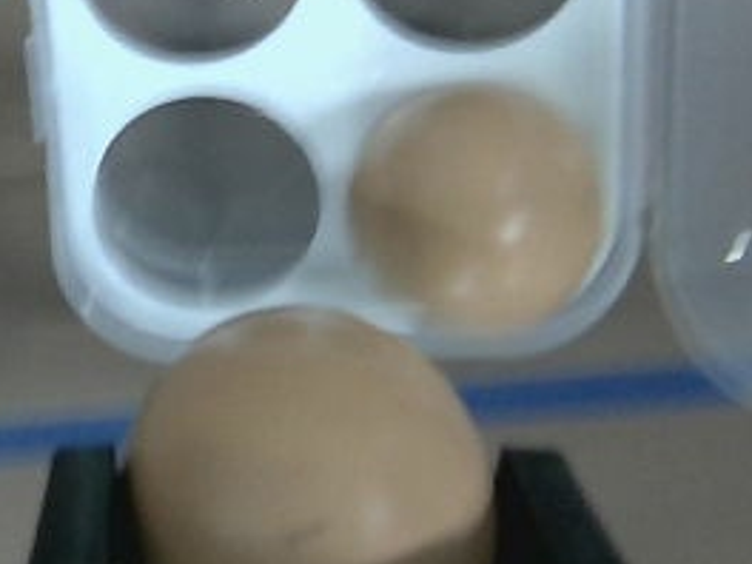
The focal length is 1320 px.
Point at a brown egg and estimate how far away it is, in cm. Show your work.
Pixel: (306, 465)
Edge pixels: (139, 533), (492, 523)
Size in the image = sqrt((492 - 139)^2 + (533 - 523)^2) = 353 px
Real size: about 3.7 cm
Distance = focal length * real size / size in the image = 1320 * 3.7 / 353 = 13.8 cm
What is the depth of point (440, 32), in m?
0.234
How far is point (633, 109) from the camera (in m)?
0.222
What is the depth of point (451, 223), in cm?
20.2
